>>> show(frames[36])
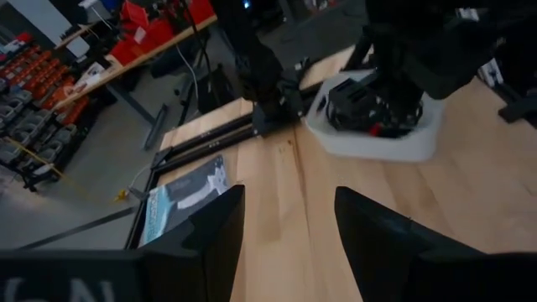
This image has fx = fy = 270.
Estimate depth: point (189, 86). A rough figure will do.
3.30m
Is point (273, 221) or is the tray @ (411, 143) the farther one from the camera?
point (273, 221)
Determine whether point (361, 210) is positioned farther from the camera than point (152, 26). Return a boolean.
false
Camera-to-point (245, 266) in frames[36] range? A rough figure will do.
0.44m
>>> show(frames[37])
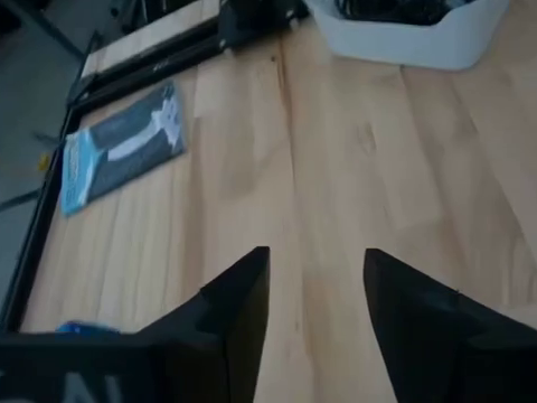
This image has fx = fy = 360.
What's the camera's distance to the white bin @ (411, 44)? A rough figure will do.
0.37m
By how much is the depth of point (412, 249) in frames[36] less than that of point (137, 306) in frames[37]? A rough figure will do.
0.35m
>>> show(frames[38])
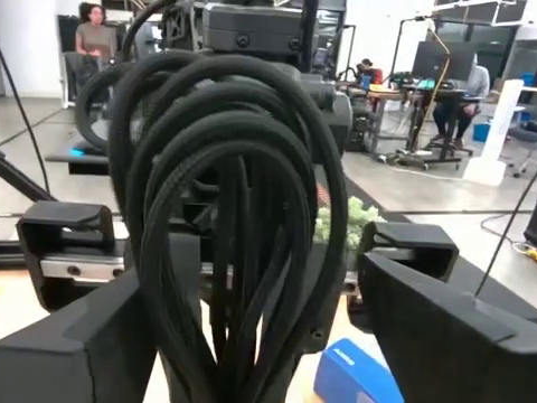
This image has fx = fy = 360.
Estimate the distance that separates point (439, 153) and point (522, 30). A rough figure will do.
1.97m
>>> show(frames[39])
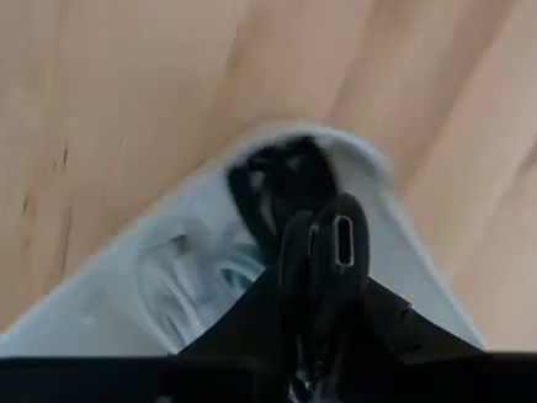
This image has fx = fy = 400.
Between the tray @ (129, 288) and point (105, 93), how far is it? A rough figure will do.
0.08m
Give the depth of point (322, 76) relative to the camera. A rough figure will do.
0.16m
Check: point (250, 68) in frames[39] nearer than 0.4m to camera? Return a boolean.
true
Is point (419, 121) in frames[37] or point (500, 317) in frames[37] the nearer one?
point (500, 317) in frames[37]
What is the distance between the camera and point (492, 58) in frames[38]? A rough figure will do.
5.32m
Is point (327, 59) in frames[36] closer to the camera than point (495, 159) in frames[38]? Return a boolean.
true
